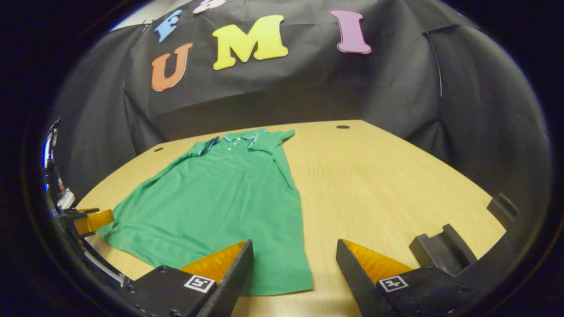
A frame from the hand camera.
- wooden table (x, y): <379, 186>
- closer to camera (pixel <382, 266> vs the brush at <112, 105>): brush not found
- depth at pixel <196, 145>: 0.592 meters
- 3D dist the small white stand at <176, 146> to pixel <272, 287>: no small white stand in view
